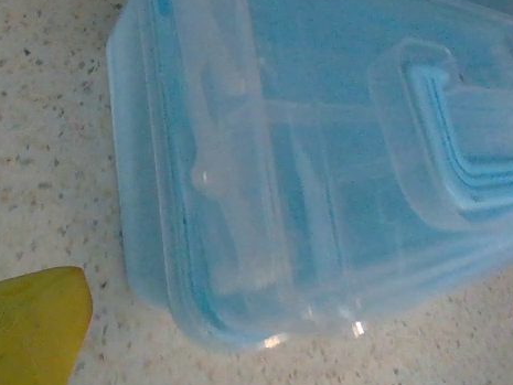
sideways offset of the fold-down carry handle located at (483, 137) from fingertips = Right 6.8 centimeters
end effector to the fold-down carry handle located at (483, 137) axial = 7.8 centimeters
